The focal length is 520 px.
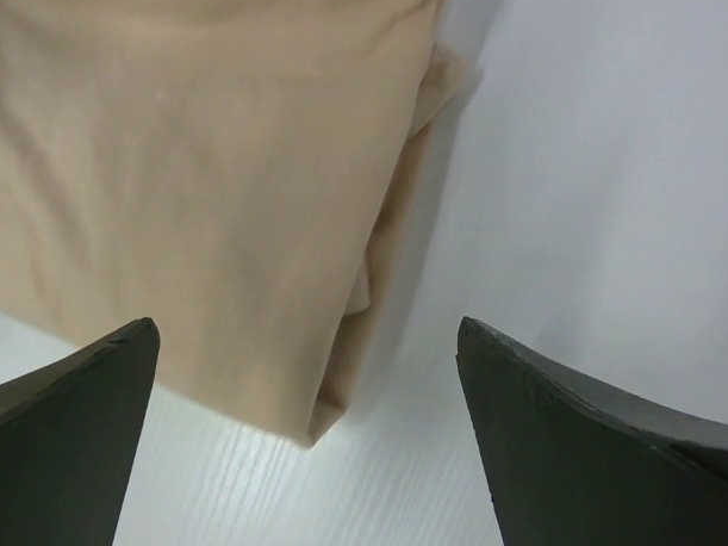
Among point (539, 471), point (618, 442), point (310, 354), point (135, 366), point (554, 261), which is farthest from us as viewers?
point (554, 261)

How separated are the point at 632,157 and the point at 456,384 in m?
0.12

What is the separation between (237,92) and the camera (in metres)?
0.23

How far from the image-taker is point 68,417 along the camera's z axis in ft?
0.30

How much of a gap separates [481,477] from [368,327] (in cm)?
7.7

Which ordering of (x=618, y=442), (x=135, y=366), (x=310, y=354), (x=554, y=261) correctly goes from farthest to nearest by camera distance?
(x=554, y=261)
(x=310, y=354)
(x=135, y=366)
(x=618, y=442)

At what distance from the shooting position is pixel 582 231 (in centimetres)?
22.3

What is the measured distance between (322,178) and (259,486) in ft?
0.47

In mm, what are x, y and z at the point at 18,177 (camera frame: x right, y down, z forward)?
(-168, -47, 233)

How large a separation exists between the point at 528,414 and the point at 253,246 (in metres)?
0.13

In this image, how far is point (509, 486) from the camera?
0.12m

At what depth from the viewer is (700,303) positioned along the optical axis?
211 millimetres

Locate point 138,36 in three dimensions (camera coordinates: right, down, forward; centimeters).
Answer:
(-11.1, -11.7, 24.2)

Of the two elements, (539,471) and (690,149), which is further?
(690,149)

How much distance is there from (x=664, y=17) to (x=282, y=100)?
6.45 inches

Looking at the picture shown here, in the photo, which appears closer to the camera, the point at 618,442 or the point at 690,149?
the point at 618,442

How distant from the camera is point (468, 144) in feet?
0.78

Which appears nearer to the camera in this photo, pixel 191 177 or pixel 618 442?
pixel 618 442

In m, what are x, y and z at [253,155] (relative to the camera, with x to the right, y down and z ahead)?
(-0.047, -0.050, 0.215)

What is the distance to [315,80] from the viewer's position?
8.58 inches

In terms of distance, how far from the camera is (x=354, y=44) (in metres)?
0.21

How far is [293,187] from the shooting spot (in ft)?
0.68
